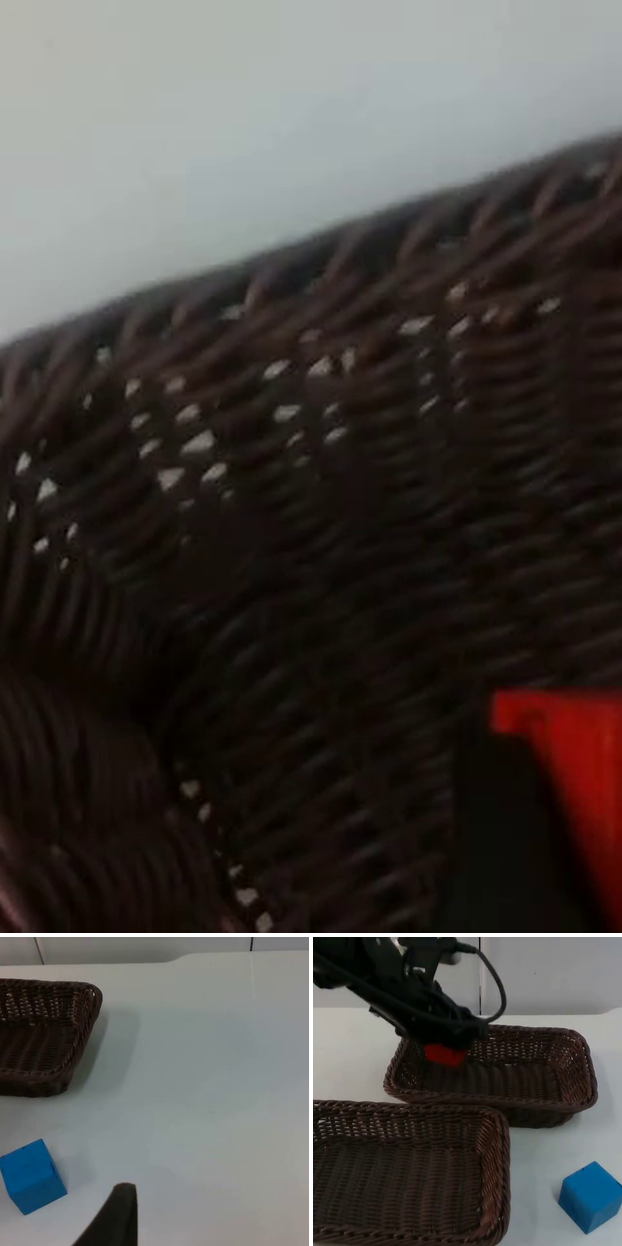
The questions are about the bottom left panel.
Between the point at (174, 1060) and the blue cube at (31, 1175), the one that comes first in depth is the blue cube at (31, 1175).
In this image, the depth of the point at (26, 1185) is roughly 383 mm.
The photo places the point at (268, 1083) at a depth of 508 mm.
Measured in 3D, the distance from the desk at (238, 1066) to the blue cube at (31, 1175) is 301 mm.
From the lens, the desk at (238, 1066) is about 533 mm away.
Measured from the camera, the farther of the point at (140, 995) and the point at (221, 1076) is the point at (140, 995).
